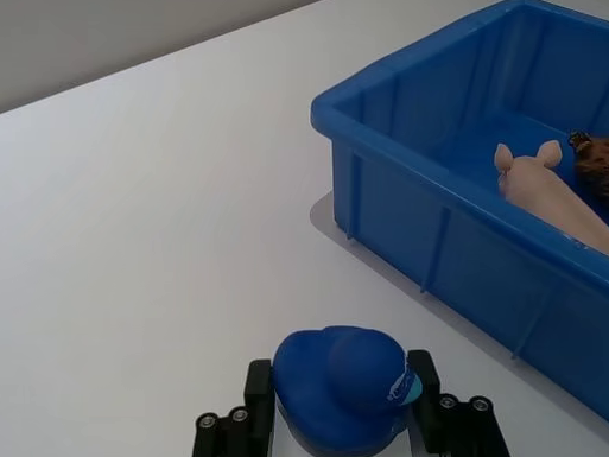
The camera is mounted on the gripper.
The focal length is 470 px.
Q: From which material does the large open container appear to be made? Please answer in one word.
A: Plastic
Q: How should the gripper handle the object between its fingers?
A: It should maintain a gentle but secure hold on the rounded sides so that the object neither slips nor is squeezed excessively.
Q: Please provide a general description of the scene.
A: A black two-fingered gripper holds a rounded blue object above a plain white surface. To the right stands an open blue bin containing a pink pig figure and a brown object that is only partly visible. A pale wall is visible in the upper left.
Q: What's farther from the viewpoint: the point at (36, 166) or the point at (175, 236)? Answer in a sentence.
A: Between the point at (175, 236) and the point at (36, 166), the one that lies farther from the camera is the point at (36, 166).
Q: depth from camera for the small blue rounded toy at (340, 389)
[inches] Answer in a sentence.
A: The small blue rounded toy at (340, 389) sits 5.8 inches from the camera.
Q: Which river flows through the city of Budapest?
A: The Danube
Q: For this image, determine the depth of the point at (167, 379). [inches] Answer in a sentence.
A: The estimated depth of the point at (167, 379) from the camera is 7.5 inches.
Q: Which is further into the scene, the point at (323, 349) or the point at (80, 334)? Answer in a sentence.
A: Depth comparison of the point at (323, 349) and the point at (80, 334): the farther is the point at (80, 334).
